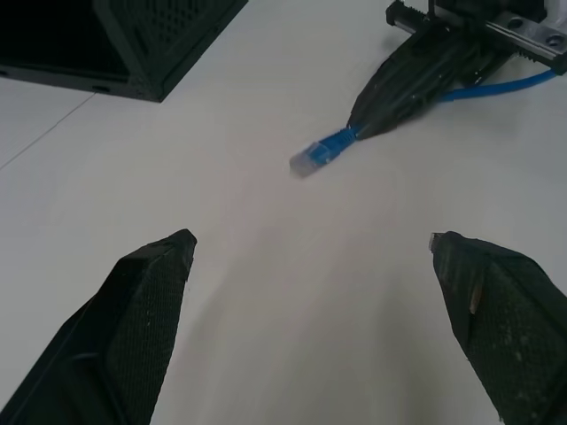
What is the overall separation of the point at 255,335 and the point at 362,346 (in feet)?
0.140

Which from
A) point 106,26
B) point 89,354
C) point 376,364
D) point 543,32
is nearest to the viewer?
point 89,354

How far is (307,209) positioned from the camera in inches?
7.03

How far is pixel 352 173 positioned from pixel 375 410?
0.113m

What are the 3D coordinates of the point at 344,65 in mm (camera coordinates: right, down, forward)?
(41, -100, 234)

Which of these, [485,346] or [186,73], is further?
[186,73]

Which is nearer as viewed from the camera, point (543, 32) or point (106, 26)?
point (543, 32)

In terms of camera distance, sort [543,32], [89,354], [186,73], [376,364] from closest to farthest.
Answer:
[89,354], [376,364], [543,32], [186,73]

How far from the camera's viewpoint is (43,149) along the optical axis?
24.9 centimetres

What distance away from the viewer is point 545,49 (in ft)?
0.497

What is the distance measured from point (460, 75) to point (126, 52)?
20.2 centimetres

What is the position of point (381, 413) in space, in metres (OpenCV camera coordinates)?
(0.032, 0.065, 0.113)

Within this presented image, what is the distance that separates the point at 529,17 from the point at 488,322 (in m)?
0.162

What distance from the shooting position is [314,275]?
0.156 m

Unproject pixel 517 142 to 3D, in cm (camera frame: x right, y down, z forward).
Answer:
(12.2, -3.8, 18.0)

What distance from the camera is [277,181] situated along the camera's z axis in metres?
0.192

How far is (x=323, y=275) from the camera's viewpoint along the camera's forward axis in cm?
15.5

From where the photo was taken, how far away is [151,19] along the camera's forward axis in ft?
0.740

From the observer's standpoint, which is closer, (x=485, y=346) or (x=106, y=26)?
(x=485, y=346)

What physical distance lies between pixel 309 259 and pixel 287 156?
0.067m

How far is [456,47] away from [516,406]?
0.174m

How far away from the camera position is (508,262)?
7.2 centimetres

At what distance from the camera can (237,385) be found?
0.419 ft
